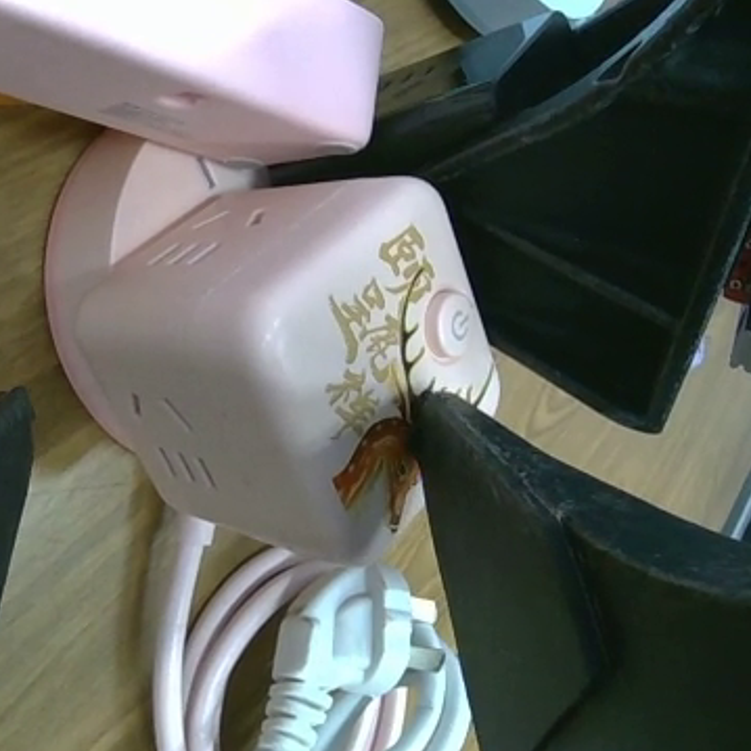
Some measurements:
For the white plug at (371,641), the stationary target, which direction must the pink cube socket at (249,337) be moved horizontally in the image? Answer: right
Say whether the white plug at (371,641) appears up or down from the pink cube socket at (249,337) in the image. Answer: down
